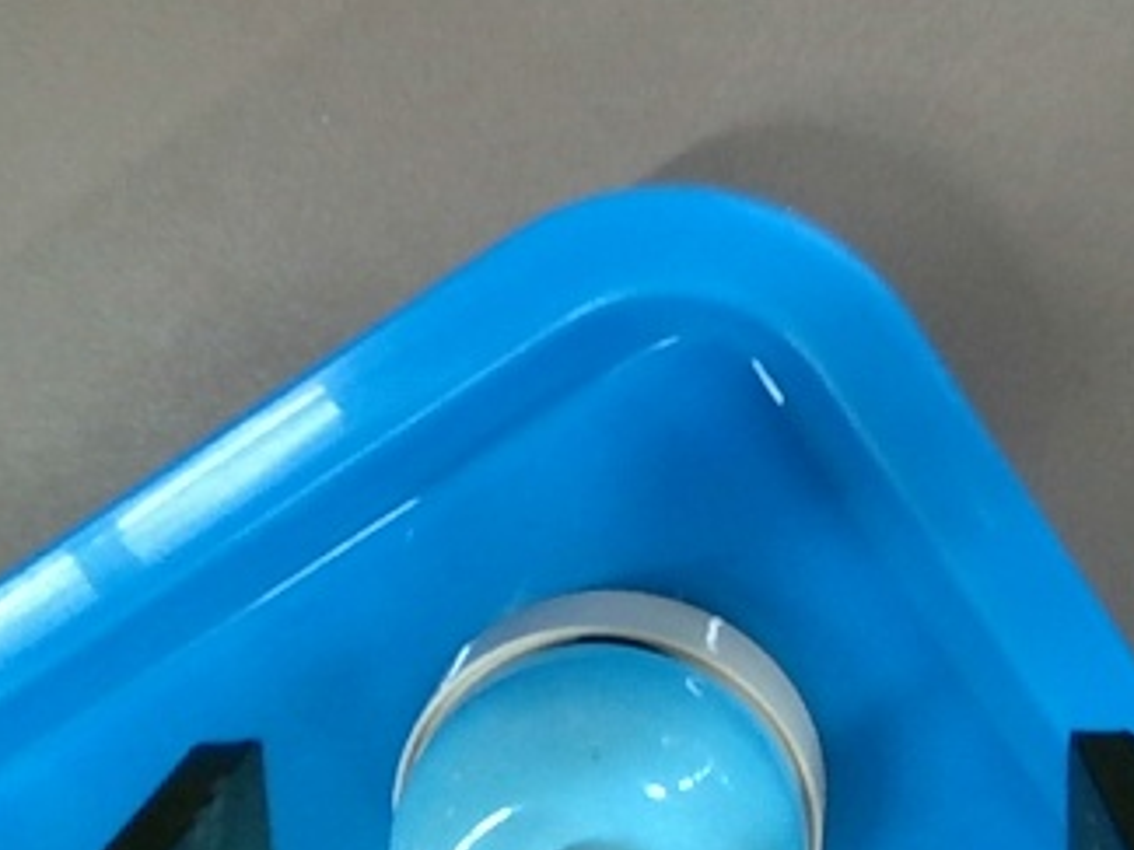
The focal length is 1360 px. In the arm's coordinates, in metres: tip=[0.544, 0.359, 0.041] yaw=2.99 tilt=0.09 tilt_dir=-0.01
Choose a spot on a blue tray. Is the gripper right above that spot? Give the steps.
Blue tray: pixel (666, 393)
Spot straight below the gripper: (688, 690)
Offset right in the image: about -0.006 m
Offset up in the image: about 0.037 m
Image right, in the arm's axes = (cos(yaw), sin(yaw)) = (cos(2.99), sin(2.99)) = (-0.989, 0.151)
Image up, in the arm's axes = (-sin(yaw), cos(yaw)) = (-0.151, -0.989)
Move = offset right * image right + offset up * image up = -0.006 * (-0.989, 0.151) + 0.037 * (-0.151, -0.989) = (0.000, -0.037) m
Goal = tip + move = (0.544, 0.359) + (0.000, -0.037) = (0.544, 0.322) m
Length of the move = sqrt(0.000^2 + (-0.037)^2) = 0.037 m
Lined up (within 0.02 m)? 0.037 >= 0.02, so no
